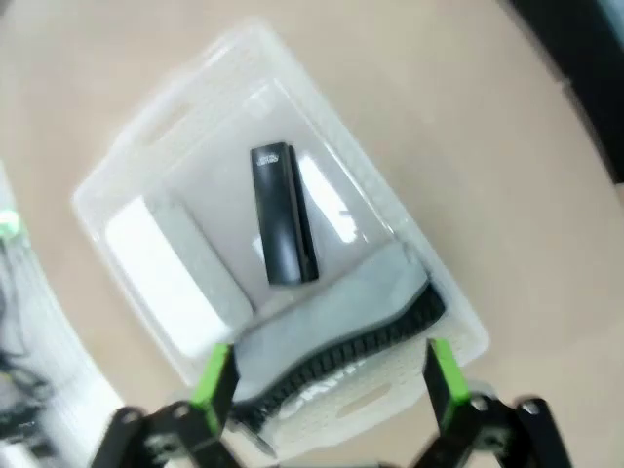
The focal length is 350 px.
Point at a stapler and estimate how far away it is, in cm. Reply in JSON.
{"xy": [284, 215], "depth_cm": 26.6}
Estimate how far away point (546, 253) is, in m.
0.277
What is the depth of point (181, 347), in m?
0.260
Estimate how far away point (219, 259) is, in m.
0.322
